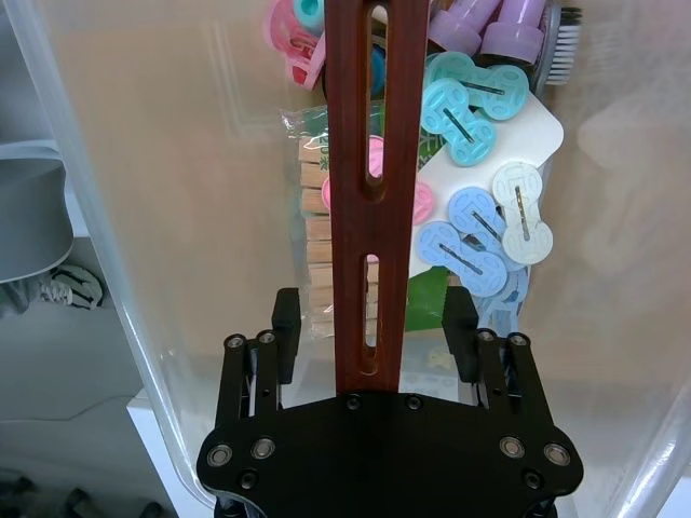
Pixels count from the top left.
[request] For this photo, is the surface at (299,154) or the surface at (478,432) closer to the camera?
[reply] surface at (478,432)
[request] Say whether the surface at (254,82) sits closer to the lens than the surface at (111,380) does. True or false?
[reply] true
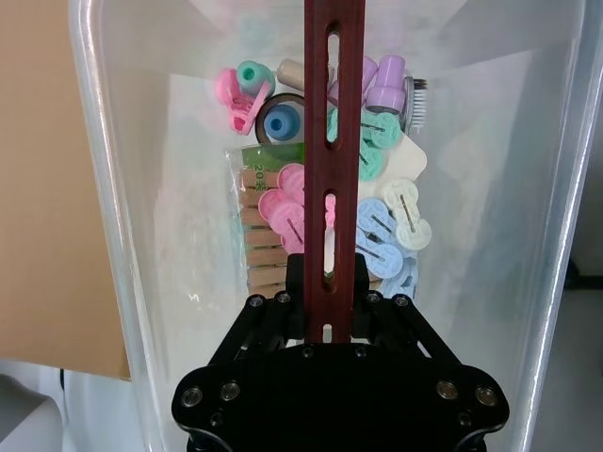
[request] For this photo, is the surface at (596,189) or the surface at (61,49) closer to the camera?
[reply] surface at (61,49)
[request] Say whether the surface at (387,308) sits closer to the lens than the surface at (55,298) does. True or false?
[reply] true
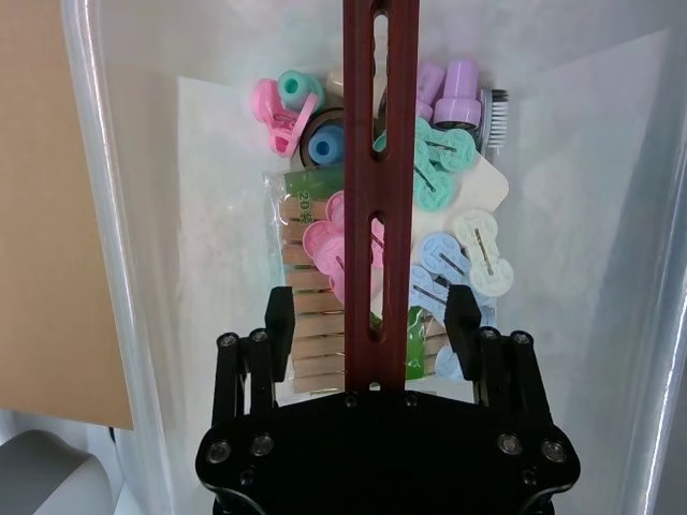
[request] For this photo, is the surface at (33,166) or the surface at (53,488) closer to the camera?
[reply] surface at (33,166)
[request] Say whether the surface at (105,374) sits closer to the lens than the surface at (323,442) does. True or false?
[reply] false
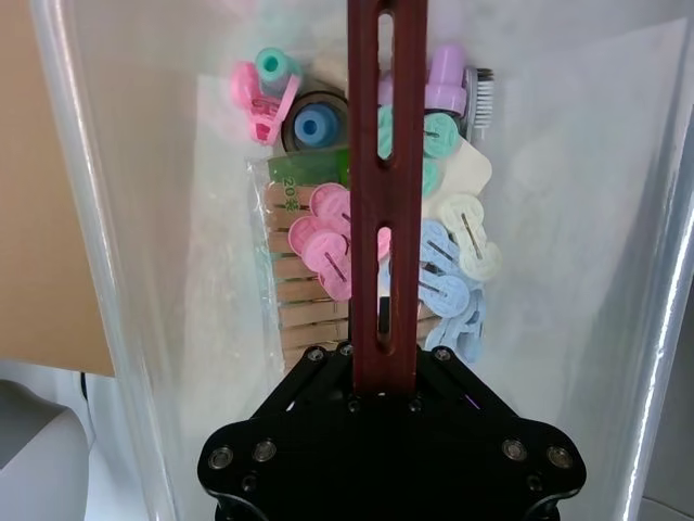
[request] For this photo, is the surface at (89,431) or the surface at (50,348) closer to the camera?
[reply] surface at (50,348)
